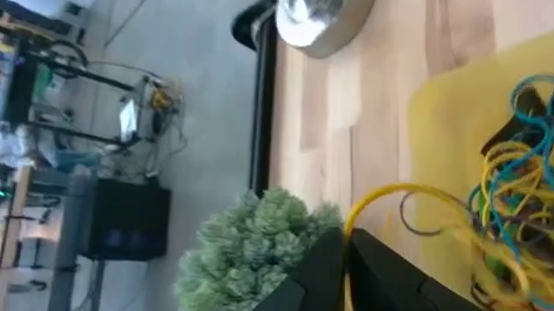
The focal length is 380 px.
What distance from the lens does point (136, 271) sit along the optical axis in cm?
280.2

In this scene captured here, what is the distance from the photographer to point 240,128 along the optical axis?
218.2cm

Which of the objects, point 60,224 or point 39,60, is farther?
point 39,60

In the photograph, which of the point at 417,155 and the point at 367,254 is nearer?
the point at 367,254

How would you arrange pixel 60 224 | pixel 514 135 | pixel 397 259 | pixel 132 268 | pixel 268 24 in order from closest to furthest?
pixel 397 259
pixel 514 135
pixel 268 24
pixel 60 224
pixel 132 268

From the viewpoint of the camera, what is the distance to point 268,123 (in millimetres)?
484

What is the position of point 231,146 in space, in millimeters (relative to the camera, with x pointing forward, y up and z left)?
(2210, 51, 252)

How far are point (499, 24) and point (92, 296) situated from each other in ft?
9.989

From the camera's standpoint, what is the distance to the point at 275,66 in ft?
1.663

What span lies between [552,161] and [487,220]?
0.047m

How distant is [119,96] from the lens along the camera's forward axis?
12.200 ft

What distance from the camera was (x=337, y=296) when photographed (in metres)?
0.065

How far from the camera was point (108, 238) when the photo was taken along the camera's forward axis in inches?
94.14

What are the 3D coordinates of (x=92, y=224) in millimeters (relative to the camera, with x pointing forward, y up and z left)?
(2363, -419, 1105)

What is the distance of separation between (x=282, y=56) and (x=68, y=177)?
2.745m

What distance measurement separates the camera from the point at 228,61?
247.1 centimetres

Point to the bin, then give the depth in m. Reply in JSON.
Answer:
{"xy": [448, 116], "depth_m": 0.265}

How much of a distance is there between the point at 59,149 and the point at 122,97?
717 mm

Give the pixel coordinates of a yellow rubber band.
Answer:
(396, 187)
